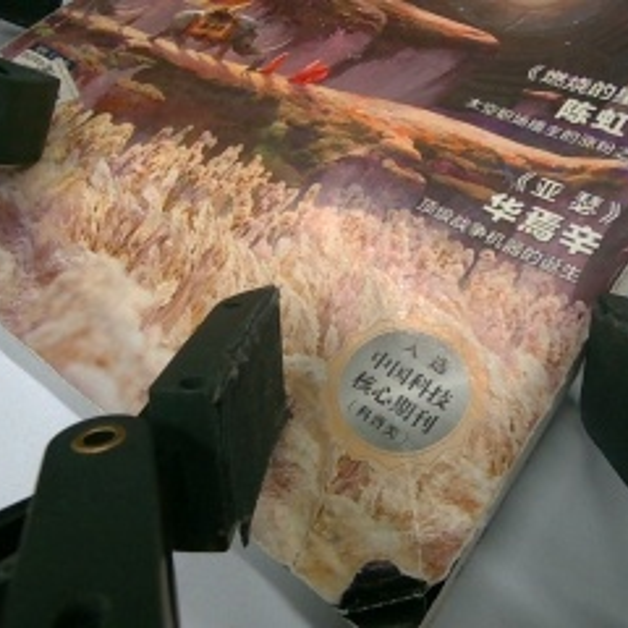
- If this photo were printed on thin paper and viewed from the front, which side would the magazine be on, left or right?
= right
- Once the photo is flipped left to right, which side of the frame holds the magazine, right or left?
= left
